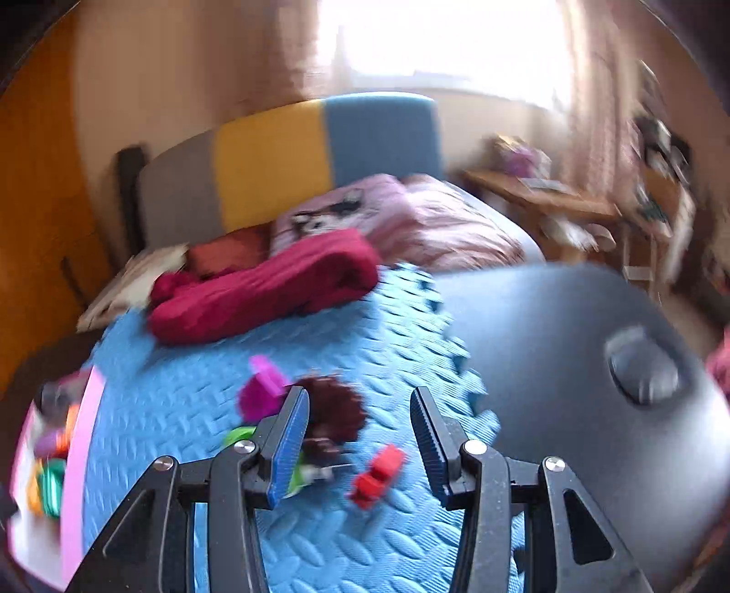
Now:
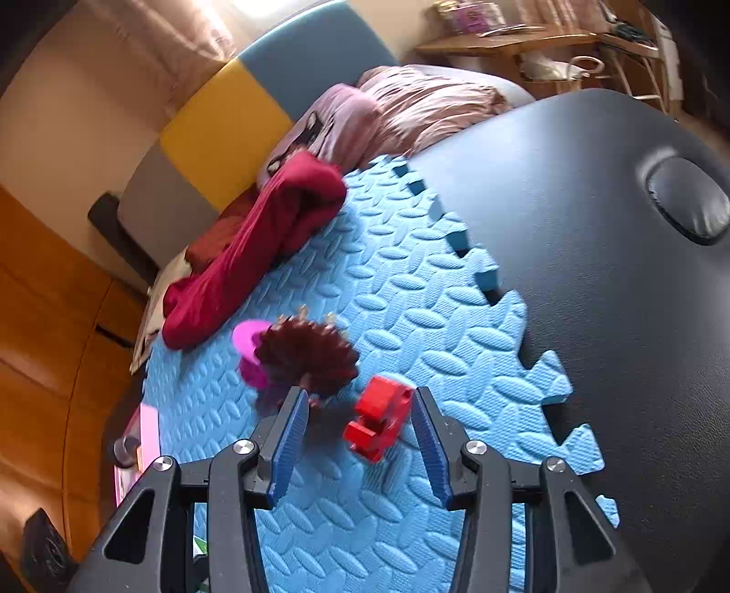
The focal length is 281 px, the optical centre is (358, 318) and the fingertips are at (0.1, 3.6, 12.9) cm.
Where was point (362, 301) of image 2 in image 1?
[369, 381]
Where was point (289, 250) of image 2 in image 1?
[310, 308]
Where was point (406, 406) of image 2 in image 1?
[395, 472]
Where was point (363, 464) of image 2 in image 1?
[344, 512]
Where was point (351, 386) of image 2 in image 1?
[349, 447]
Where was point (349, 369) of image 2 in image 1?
[354, 428]
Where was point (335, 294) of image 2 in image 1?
[345, 367]
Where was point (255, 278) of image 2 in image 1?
[269, 316]
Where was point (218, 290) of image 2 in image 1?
[229, 309]
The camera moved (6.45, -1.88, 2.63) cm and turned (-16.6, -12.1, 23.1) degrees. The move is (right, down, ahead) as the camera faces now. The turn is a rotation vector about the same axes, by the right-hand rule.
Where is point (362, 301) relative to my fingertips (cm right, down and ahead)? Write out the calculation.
In image 1: (369, 381)
Lens distortion: small
Without the rotation = (369, 381) rotated by (16.6, 12.1, -23.1) degrees = (436, 280)
Shift in x = 436 − 362 = 74 px
Pixels from centre = 436 − 358 = 78 px
Depth = (focal length × move right − pixels from centre × move ahead) / shift = (281 × 6.45 − 78 × 2.63) / 74 = (1812.45 − 205.14) / 74 = 1607.31 / 74 = 21.7 cm
Right of the camera = (x − centre x) × depth / focal length = (362 − 358) × 21.7 / 281 = 0.3 cm
Down from the camera = (y − centre y) × depth / focal length = (301 − 318) × 21.7 / 281 = -1.3 cm
Offset = (right, down, depth) − fingertips = (0.3, -1.3, 21.7) − (0.1, 3.6, 12.9) = (0.2, -4.9, 8.8) cm
Would the fingertips close on that exact spot? no
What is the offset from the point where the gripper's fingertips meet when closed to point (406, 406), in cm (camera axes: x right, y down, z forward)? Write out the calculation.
In image 1: (395, 472)
Lens distortion: too large to triangulate
Estimated depth ≈ 14.5 cm
Right of the camera ≈ 2.6 cm
Down from the camera ≈ 4.8 cm
Offset = (right, down, depth) − fingertips = (2.6, 4.8, 14.5) − (0.1, 3.6, 12.9) = (2.5, 1.2, 1.6) cm
Would the fingertips close on that exact spot? maybe
